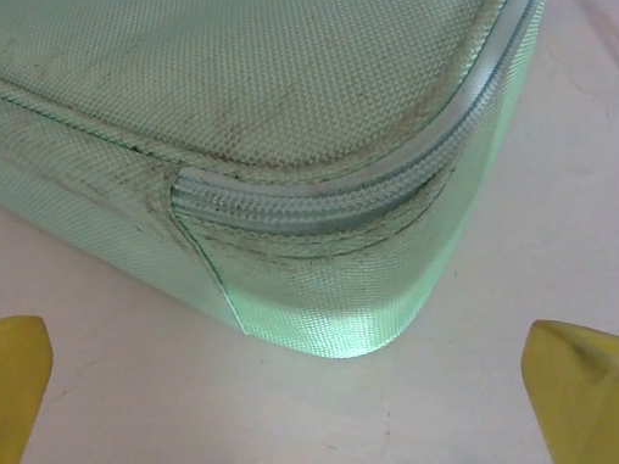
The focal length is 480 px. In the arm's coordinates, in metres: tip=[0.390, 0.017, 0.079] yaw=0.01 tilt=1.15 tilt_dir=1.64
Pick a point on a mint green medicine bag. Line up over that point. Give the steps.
Mint green medicine bag: at (257, 62)
Spot straight below the gripper: (315, 418)
Gap right in the picture ≈ -0.003 m
Gap up in the picture ≈ 0.058 m
Picture right, in the arm's axes = (cos(yaw), sin(yaw)) = (cos(0.01), sin(0.01)) = (1.000, 0.010)
Picture up, in the arm's axes = (-sin(yaw), cos(yaw)) = (-0.010, 1.000)
Move = gap right × picture right + gap up × picture up = -0.003 × (1.000, 0.010) + 0.058 × (-0.010, 1.000) = (-0.004, 0.058) m
Target = tip + move = (0.390, 0.017) + (-0.004, 0.058) = (0.386, 0.075) m
Distance to move = √((-0.004)² + 0.058²) = 0.058 m
Lined up before moving (within 0.02 m)? 0.058 ≥ 0.02, so no
